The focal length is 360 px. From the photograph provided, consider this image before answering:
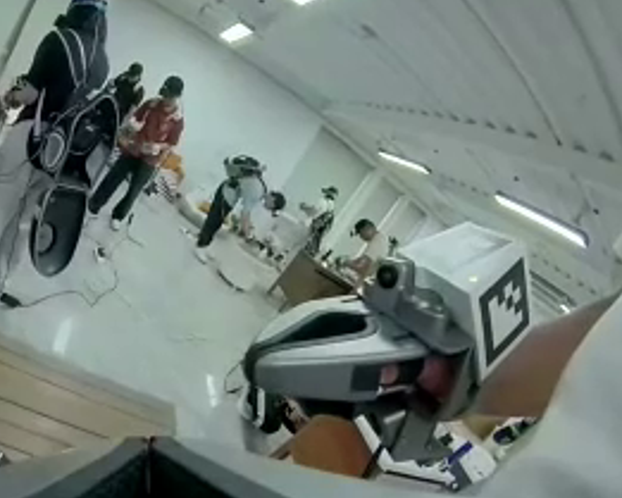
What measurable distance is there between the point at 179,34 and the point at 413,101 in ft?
10.660

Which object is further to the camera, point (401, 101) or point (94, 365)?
point (401, 101)

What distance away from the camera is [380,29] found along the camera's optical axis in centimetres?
311.1

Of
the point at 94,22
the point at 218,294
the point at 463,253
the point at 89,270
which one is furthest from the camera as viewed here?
the point at 218,294

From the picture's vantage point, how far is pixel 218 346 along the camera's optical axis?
2.603 meters

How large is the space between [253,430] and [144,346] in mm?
844

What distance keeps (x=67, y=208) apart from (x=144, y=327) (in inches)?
43.23

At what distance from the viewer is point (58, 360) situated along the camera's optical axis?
125.9 cm

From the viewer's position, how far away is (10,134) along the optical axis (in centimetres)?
106.4

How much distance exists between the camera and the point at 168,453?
85mm

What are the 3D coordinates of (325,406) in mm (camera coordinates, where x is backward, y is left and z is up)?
(-232, -14, -100)

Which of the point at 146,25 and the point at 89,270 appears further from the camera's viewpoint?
the point at 146,25

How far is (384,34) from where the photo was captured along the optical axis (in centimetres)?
314.4

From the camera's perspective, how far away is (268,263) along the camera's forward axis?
4.873 metres

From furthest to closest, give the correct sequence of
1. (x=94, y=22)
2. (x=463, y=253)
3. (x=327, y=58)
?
1. (x=327, y=58)
2. (x=94, y=22)
3. (x=463, y=253)

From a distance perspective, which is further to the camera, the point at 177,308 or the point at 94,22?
the point at 177,308

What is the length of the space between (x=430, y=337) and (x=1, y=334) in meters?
1.647

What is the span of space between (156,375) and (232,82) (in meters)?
4.491

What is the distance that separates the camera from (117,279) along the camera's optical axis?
2387mm

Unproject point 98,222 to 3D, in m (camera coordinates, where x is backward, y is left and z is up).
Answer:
(-2.978, 1.945, 0.278)

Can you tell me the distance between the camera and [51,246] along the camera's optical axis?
1.274m

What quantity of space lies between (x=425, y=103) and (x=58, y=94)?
3.698 metres

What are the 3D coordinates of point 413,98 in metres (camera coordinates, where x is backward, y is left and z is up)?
(-4.013, -1.160, 1.572)
